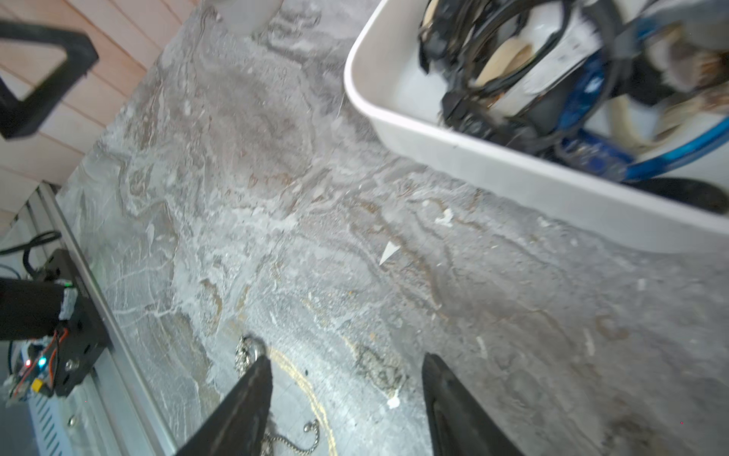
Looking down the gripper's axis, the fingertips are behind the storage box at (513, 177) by 7.0 cm.
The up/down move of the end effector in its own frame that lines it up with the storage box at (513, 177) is 4.8 cm up.
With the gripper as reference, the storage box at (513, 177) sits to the right.
